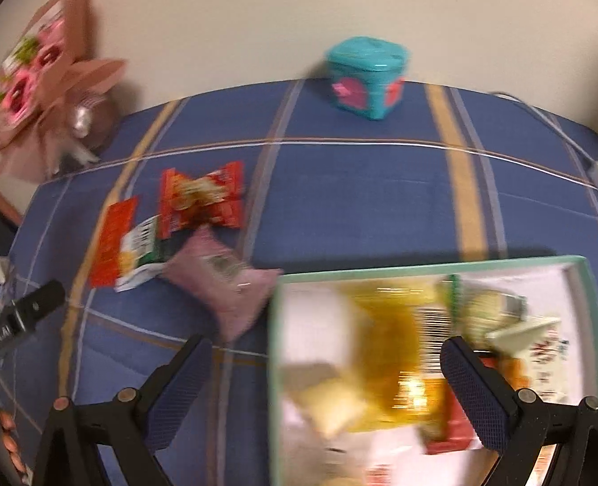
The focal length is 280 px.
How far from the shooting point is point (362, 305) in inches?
7.10

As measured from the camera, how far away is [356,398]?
0.150 m

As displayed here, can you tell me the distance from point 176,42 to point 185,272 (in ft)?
1.245

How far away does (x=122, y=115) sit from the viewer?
44.2cm

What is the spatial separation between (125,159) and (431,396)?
479 mm

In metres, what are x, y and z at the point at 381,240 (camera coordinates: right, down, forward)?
(0.070, -0.002, 0.227)

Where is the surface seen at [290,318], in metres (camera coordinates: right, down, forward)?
(-0.007, 0.058, 0.205)

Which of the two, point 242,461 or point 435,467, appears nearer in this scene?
point 435,467

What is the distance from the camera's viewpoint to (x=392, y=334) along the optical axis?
0.155 metres

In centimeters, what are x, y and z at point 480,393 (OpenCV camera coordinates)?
(5.7, 4.8, 6.4)

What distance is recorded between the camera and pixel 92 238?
29.5 cm

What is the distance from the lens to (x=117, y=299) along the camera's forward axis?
0.246m

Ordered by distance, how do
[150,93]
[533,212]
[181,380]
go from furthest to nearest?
[150,93], [533,212], [181,380]

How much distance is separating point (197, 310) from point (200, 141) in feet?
0.737

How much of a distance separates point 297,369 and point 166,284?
149mm

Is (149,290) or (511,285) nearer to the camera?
(511,285)

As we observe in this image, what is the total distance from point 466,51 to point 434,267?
1.117 feet

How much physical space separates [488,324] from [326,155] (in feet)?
0.730

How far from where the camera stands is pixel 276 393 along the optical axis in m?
0.162

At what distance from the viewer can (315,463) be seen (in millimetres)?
152

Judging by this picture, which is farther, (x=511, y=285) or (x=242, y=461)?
(x=511, y=285)

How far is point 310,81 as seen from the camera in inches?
14.29

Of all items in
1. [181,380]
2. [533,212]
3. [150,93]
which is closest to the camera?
[181,380]
